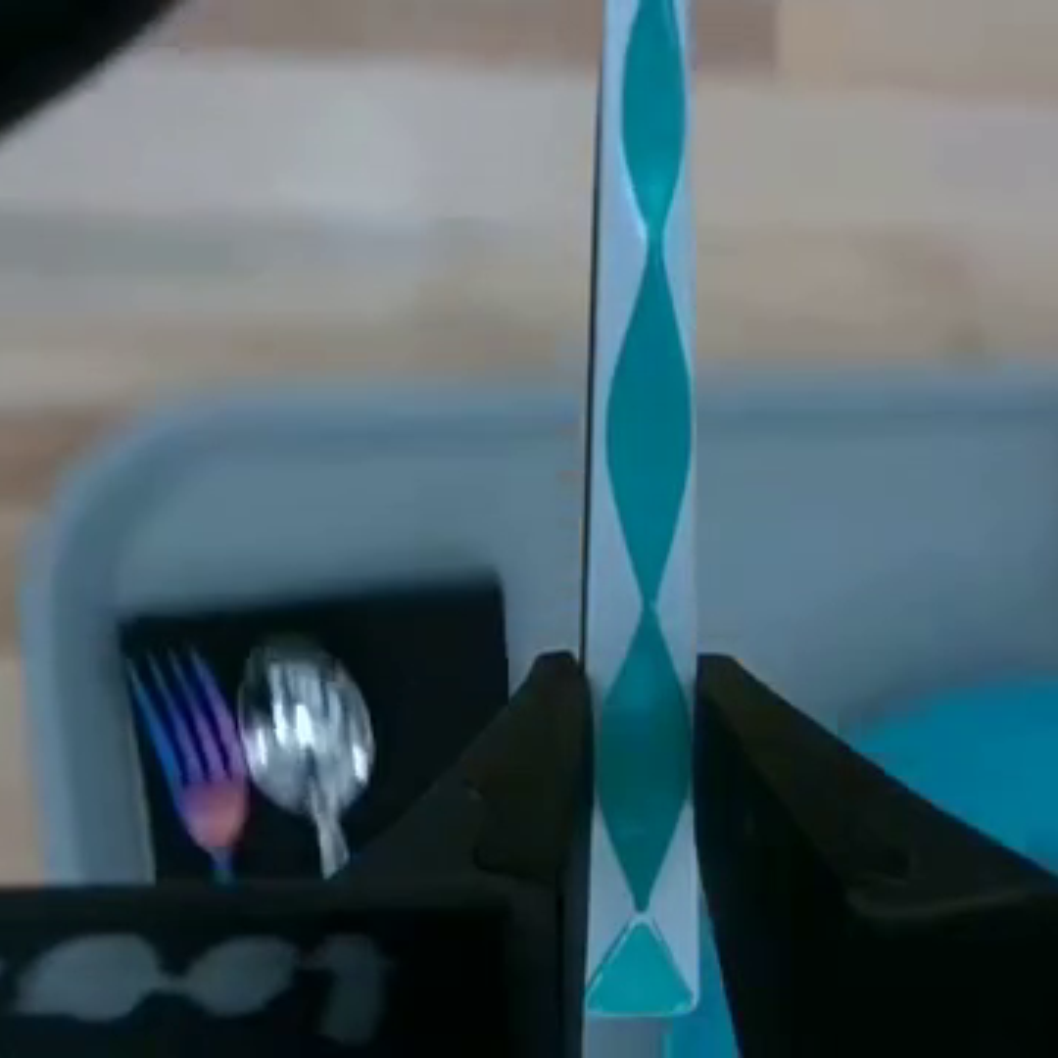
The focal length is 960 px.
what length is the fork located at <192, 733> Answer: 6.6 cm
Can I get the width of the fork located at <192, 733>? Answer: 2.5 cm
